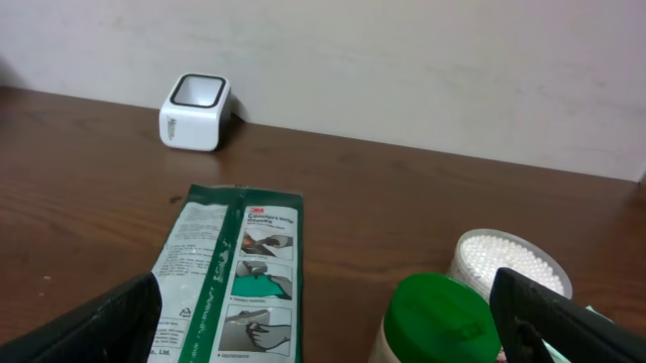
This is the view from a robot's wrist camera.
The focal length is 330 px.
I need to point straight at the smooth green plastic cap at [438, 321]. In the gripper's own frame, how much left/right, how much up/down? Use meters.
right by 0.070; down by 0.085
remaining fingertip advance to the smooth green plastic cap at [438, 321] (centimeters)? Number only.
6.9
